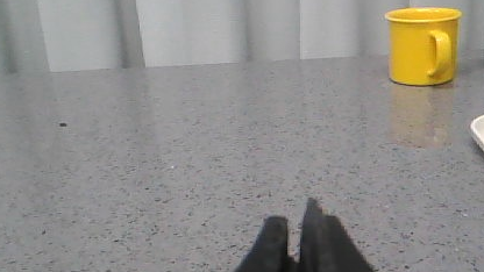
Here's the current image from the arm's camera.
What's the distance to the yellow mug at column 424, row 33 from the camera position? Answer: 55.9 cm
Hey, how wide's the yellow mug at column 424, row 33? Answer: 6.5 cm
